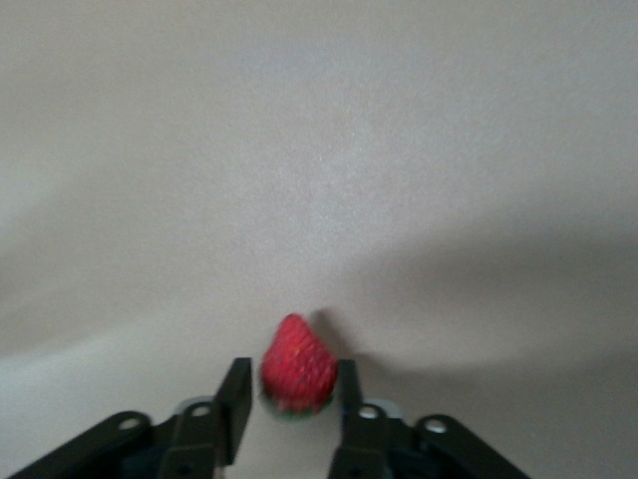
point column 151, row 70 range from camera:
7.5 inches
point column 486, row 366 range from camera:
6.1 inches
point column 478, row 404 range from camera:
6.1 inches
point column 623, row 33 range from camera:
5.4 inches
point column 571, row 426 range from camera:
5.8 inches
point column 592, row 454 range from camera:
5.7 inches
